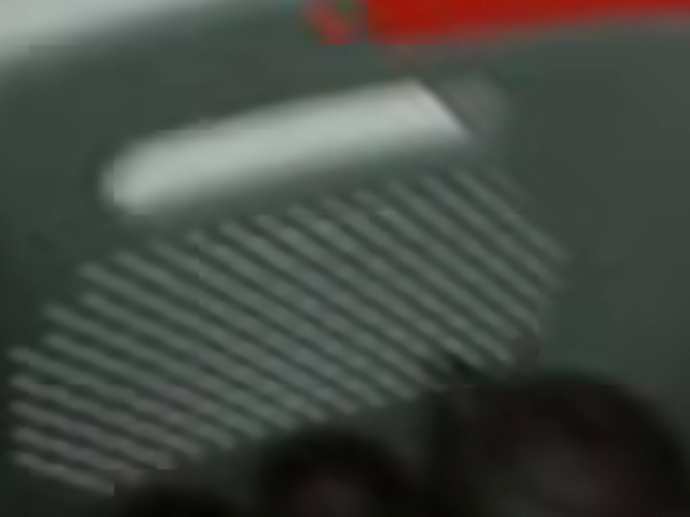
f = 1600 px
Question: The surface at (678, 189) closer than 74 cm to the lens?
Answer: Yes

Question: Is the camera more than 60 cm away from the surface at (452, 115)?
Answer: No

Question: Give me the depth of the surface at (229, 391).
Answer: Around 46.3 cm.

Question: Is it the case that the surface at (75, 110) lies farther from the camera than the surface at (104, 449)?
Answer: No

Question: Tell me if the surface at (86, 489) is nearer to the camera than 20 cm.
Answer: No

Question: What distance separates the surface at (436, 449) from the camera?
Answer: Somewhere near 47.9 cm.

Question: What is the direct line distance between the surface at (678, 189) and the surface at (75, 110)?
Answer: Around 18.1 cm.

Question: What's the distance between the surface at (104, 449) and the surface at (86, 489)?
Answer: That's roughly 1.4 cm.

